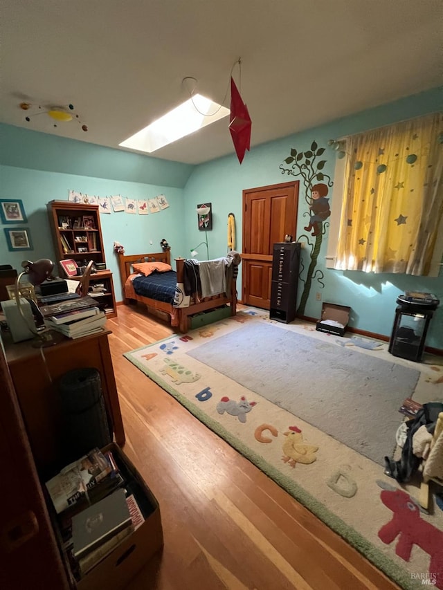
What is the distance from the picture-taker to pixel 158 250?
16.1 feet

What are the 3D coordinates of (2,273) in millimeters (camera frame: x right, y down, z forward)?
(-1718, -168, 1833)

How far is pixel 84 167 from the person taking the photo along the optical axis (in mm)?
3605

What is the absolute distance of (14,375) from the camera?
42.1 inches

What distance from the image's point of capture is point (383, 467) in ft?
4.49

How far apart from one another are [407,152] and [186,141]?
8.80 ft

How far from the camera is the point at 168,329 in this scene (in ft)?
10.9

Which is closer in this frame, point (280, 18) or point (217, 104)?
point (280, 18)

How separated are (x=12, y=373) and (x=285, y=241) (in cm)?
326

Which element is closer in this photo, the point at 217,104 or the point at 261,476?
the point at 261,476

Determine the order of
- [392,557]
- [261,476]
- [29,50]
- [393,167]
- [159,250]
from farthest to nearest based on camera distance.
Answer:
[159,250] > [393,167] > [29,50] > [261,476] > [392,557]

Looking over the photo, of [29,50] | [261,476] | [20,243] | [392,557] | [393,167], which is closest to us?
[392,557]

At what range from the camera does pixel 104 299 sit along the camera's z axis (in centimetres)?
385

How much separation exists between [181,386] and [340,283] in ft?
8.05

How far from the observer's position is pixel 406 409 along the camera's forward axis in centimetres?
169

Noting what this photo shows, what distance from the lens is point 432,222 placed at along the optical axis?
2.36 m

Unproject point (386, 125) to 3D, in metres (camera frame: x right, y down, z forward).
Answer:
(1.75, -1.80, 2.48)

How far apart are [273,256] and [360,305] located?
1.34 meters

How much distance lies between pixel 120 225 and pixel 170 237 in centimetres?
110

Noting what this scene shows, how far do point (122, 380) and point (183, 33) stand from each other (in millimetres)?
2665

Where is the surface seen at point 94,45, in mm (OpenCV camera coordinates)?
(-862, -1691, 1586)

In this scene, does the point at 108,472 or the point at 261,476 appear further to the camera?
the point at 261,476

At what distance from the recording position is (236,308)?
4008 millimetres
